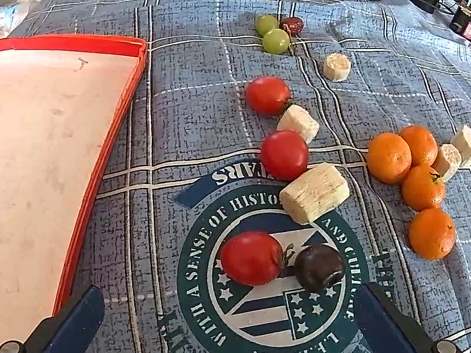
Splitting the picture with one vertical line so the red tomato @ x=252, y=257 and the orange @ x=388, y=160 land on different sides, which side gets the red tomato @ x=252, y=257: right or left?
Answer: left
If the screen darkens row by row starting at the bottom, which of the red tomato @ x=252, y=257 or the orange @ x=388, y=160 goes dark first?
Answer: the red tomato
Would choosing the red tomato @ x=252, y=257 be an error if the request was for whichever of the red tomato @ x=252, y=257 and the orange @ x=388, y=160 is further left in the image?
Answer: no
